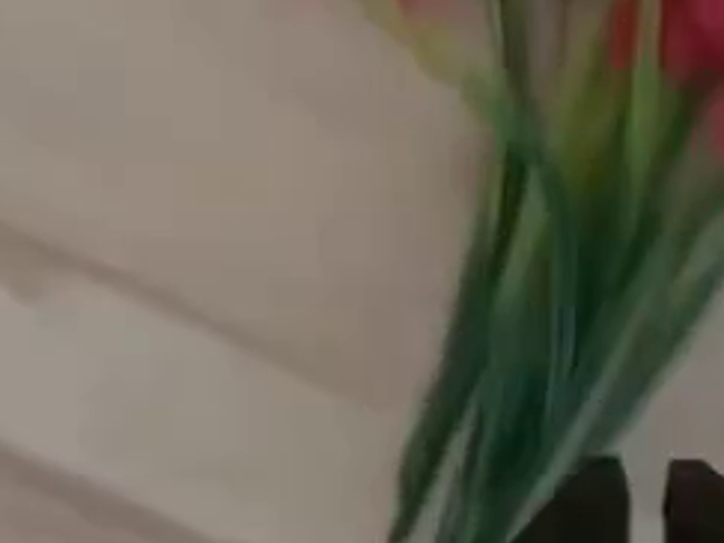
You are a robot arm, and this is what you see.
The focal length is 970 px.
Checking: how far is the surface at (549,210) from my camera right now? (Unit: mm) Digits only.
177
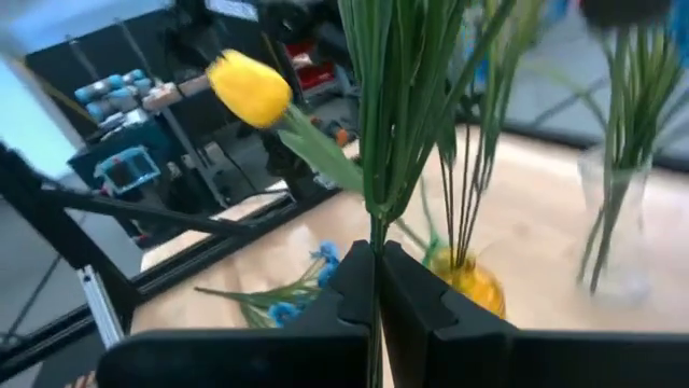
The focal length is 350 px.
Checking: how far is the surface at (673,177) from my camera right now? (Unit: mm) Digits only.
425
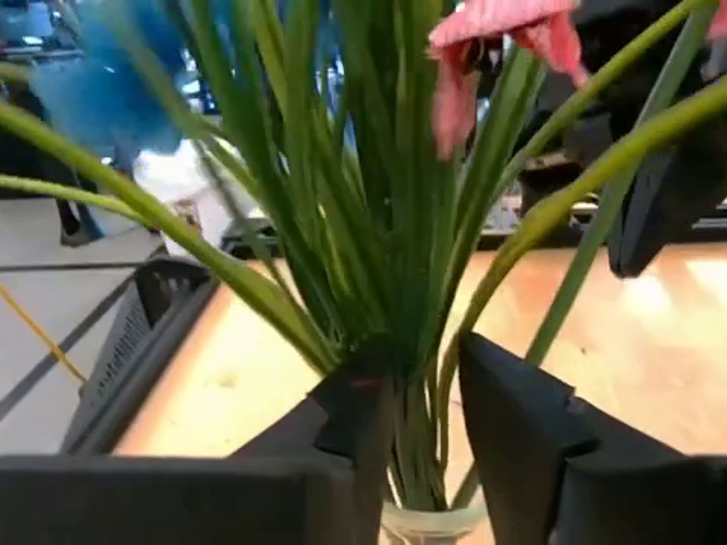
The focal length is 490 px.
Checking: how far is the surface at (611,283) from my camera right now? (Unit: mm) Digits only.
469
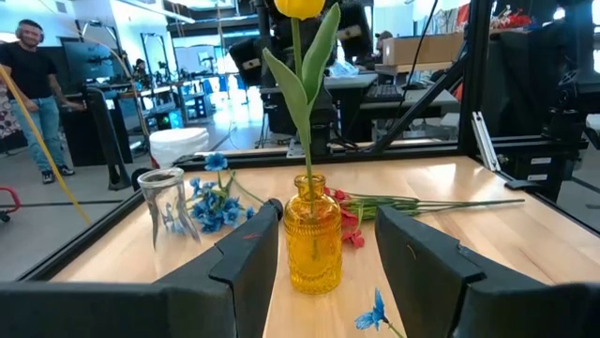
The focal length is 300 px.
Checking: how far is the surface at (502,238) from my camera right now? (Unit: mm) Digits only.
408
